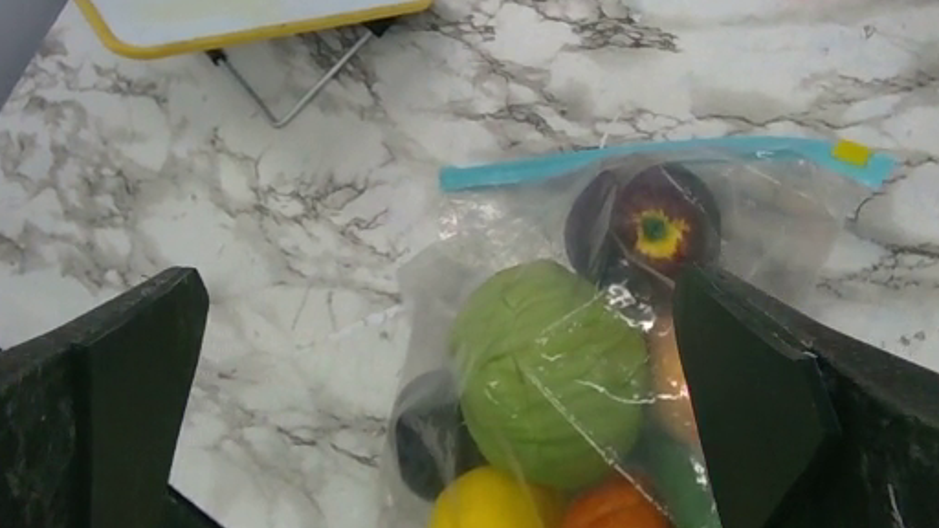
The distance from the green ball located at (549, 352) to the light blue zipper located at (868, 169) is 8.0 inches.
